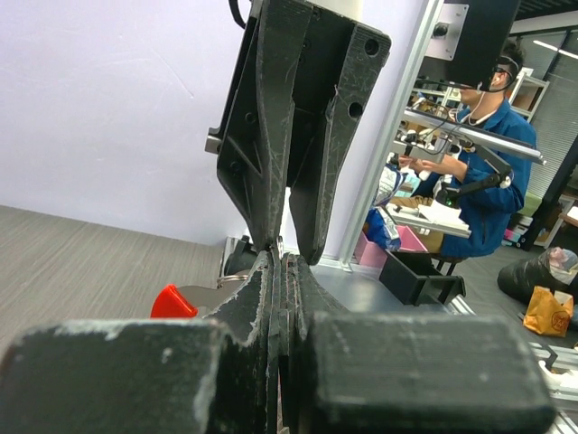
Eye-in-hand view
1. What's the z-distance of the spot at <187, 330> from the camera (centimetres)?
Around 3.4 cm.
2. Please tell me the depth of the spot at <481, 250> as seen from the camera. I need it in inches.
Around 58.0 in.
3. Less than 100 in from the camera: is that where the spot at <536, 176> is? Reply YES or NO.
NO.
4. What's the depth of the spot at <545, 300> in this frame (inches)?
Around 99.7 in.
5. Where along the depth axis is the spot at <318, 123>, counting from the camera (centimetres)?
Around 18.7 cm.
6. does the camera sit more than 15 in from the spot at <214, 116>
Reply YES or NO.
YES.
